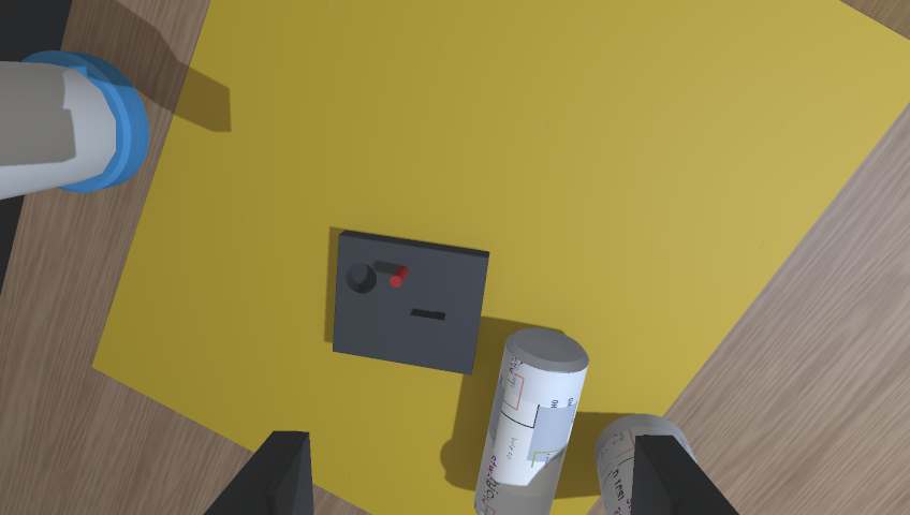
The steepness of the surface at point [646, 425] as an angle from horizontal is 89°.
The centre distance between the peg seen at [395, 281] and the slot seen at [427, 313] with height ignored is 1.3 inches.
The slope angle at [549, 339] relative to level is 90°.
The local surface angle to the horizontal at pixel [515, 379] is 41°.
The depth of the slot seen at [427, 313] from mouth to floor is 0.4 inches.
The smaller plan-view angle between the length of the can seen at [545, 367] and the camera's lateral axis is 81°.
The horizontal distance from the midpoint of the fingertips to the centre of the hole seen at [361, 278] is 4.2 inches.
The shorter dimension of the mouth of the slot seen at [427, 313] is 0.2 inches.
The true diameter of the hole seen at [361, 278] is 0.8 inches.
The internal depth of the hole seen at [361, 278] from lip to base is 0.5 inches.
